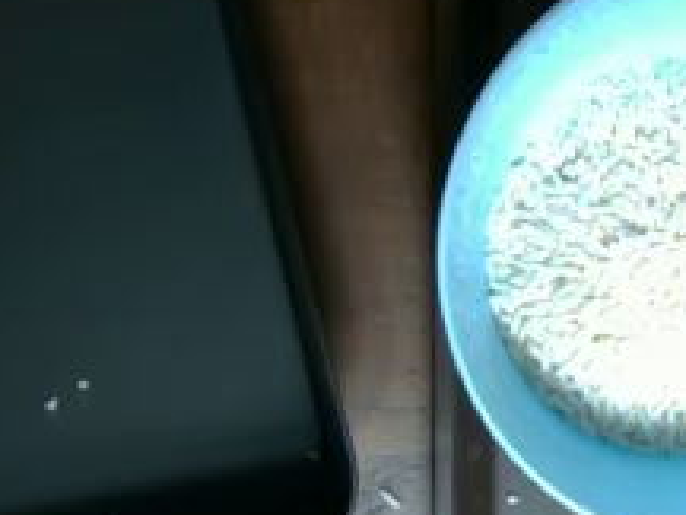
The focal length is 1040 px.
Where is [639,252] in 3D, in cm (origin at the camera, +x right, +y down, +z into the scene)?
(6.5, -0.2, 22.3)

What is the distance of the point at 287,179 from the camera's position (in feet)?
0.793

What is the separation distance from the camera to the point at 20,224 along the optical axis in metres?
0.248

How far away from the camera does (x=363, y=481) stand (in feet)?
0.822

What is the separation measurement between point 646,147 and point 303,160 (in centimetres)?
7.7

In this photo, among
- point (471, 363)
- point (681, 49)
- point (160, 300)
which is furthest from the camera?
point (160, 300)

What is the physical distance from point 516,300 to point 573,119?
0.140 ft

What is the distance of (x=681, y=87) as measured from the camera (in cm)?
22.9

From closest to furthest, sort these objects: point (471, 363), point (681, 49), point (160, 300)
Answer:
point (471, 363) < point (681, 49) < point (160, 300)

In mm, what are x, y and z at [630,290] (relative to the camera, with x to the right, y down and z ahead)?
(64, 7, 225)

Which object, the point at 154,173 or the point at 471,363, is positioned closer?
the point at 471,363

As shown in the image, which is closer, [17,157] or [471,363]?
[471,363]

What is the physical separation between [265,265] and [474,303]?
52 millimetres

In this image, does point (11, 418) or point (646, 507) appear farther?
point (11, 418)

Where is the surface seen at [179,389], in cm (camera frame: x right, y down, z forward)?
(-3.6, 3.1, 24.9)

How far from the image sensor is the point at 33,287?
24.9 cm

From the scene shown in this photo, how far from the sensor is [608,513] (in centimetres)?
20.2

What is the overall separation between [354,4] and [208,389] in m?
0.093

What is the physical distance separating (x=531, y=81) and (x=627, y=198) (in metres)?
0.036

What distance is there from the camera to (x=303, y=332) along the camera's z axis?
244 millimetres

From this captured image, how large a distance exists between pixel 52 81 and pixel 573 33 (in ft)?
0.369

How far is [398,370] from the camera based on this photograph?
248 millimetres

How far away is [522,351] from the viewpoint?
0.230m
